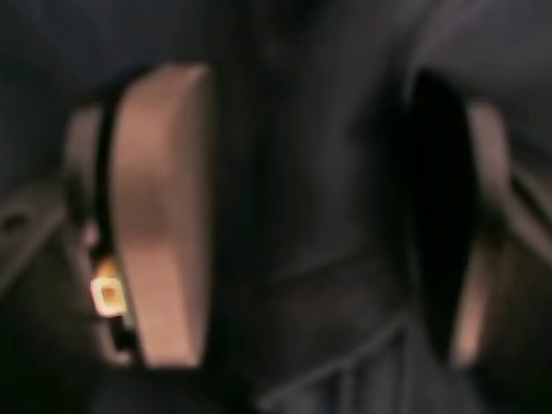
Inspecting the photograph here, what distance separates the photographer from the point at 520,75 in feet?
0.382

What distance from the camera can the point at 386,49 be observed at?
11.2 cm

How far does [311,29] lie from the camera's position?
11.6cm

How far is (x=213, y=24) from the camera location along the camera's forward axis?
12.2cm

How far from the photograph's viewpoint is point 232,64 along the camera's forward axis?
0.122 metres

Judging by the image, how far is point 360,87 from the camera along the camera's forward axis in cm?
11.4

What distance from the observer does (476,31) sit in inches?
4.51

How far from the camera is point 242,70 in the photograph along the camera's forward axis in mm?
121
